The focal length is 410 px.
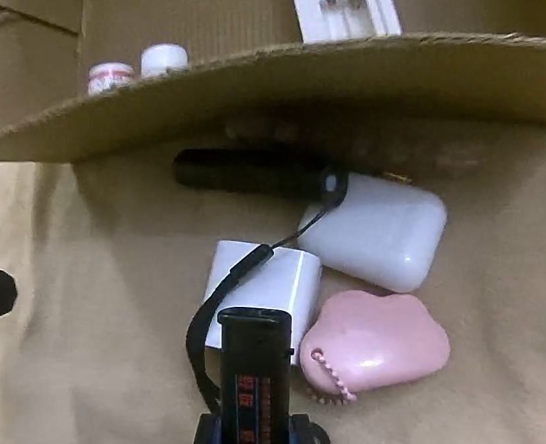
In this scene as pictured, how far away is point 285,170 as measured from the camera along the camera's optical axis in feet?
0.525

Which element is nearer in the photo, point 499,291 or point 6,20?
point 499,291

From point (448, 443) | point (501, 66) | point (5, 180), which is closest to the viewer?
point (501, 66)

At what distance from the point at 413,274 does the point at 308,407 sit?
0.202ft

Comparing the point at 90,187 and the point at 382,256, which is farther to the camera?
the point at 90,187

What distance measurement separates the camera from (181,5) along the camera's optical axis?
0.693 ft

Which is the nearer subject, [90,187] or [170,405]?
[170,405]

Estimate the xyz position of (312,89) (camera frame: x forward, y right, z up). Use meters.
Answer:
(0.133, 0.013, 0.045)

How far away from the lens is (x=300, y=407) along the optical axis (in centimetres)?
14.0

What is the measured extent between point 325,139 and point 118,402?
0.148 metres

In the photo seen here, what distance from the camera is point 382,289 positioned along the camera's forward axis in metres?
0.146

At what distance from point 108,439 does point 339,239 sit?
0.456 ft

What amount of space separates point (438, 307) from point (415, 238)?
27 millimetres

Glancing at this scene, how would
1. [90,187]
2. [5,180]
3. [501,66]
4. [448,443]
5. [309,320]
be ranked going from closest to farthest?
[501,66] → [448,443] → [309,320] → [90,187] → [5,180]

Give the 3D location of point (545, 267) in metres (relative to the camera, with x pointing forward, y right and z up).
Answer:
(0.128, 0.102, -0.011)

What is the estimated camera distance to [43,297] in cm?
20.4

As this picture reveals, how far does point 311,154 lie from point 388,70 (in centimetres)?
5.8

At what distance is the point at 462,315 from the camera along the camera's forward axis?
0.436 feet

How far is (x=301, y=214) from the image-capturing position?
166 millimetres

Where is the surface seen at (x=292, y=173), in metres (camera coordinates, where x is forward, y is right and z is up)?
(0.158, 0.007, 0.019)

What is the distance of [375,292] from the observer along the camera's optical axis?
0.480 ft

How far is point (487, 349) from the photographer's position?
12.6 centimetres
